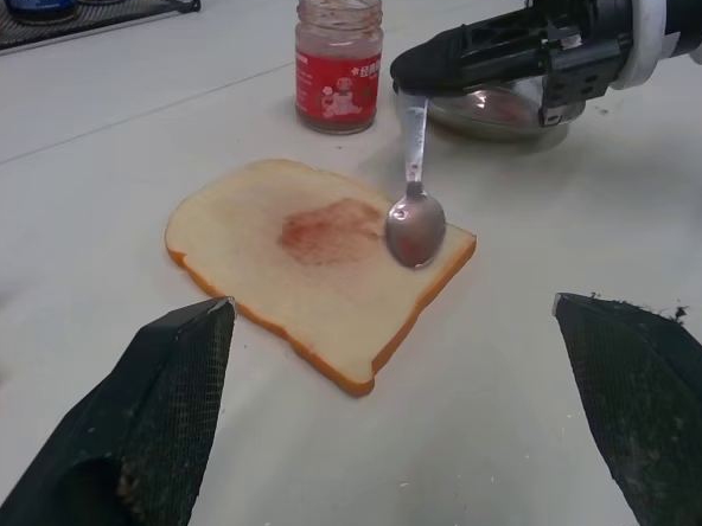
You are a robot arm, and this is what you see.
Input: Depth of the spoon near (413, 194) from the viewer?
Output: approximately 9.5 inches
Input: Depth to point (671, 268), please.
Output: approximately 9.7 inches
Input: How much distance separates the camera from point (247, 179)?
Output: approximately 10.4 inches
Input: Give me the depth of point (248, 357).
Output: approximately 7.5 inches
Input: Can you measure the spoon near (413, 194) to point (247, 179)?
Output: approximately 3.7 inches
